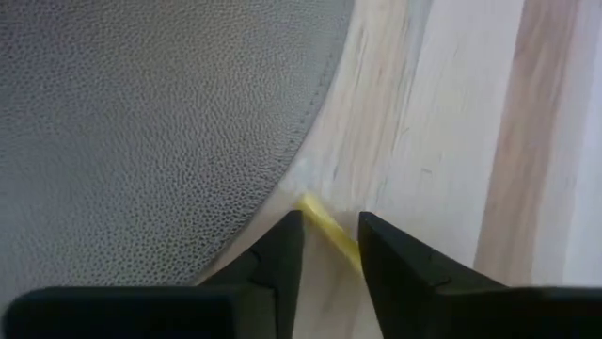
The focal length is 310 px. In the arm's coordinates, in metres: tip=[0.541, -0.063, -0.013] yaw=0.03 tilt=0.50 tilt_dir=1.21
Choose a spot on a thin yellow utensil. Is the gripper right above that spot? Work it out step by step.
Thin yellow utensil: at (324, 226)
Spot straight below the gripper: (329, 223)
Offset right in the image ≈ -0.001 m
Offset up in the image ≈ -0.001 m
Image right, in the arm's axes = (cos(yaw), sin(yaw)) = (cos(0.03), sin(0.03)) = (1.000, 0.030)
Image up, in the arm's axes = (-sin(yaw), cos(yaw)) = (-0.030, 1.000)
Move = offset right × image right + offset up × image up = -0.001 × (1.000, 0.030) + (-0.001) × (-0.030, 1.000) = (-0.001, -0.001) m
New position = tip + move = (0.541, -0.063) + (-0.001, -0.001) = (0.540, -0.064) m
Distance to move = √((-0.001)² + (-0.001)²) = 0.001 m
Lined up (within 0.02 m)? 0.001 < 0.02, so yes
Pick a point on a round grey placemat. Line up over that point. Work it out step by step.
Round grey placemat: at (142, 123)
Spot straight below the gripper: (329, 223)
Offset right in the image ≈ -0.065 m
Offset up in the image ≈ 0.035 m
Image right, in the arm's axes = (cos(yaw), sin(yaw)) = (cos(0.03), sin(0.03)) = (1.000, 0.030)
Image up, in the arm's axes = (-sin(yaw), cos(yaw)) = (-0.030, 1.000)
Move = offset right × image right + offset up × image up = -0.065 × (1.000, 0.030) + 0.035 × (-0.030, 1.000) = (-0.066, 0.033) m
New position = tip + move = (0.541, -0.063) + (-0.066, 0.033) = (0.475, -0.030) m
Distance to move = √((-0.066)² + 0.033²) = 0.074 m
Already lined up (within 0.02 m)? 0.074 ≥ 0.02, so no
